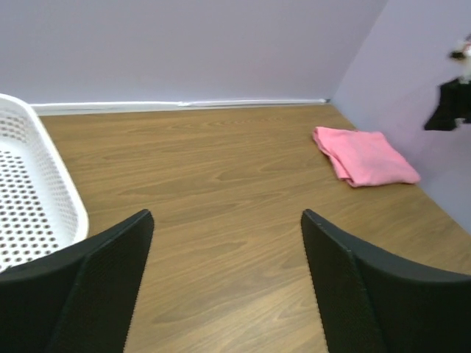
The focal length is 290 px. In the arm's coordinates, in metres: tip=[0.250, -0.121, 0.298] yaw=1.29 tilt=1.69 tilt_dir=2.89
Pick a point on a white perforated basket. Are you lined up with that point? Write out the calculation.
White perforated basket: at (43, 213)
Spot straight below the gripper: below the picture
Error right in the picture: about -0.216 m
Error up in the picture: about 0.177 m
Picture right, in the arm's axes = (cos(yaw), sin(yaw)) = (cos(1.29), sin(1.29)) = (0.277, 0.961)
Picture up, in the arm's axes = (-sin(yaw), cos(yaw)) = (-0.961, 0.277)
Move = error right * picture right + error up * picture up = -0.216 * (0.277, 0.961) + 0.177 * (-0.961, 0.277) = (-0.230, -0.159) m
Goal = tip + move = (0.250, -0.121) + (-0.230, -0.159) = (0.020, -0.280) m
Distance to move = sqrt((-0.230)^2 + (-0.159)^2) = 0.280 m
Lined up (within 0.02 m)? 0.280 >= 0.02, so no
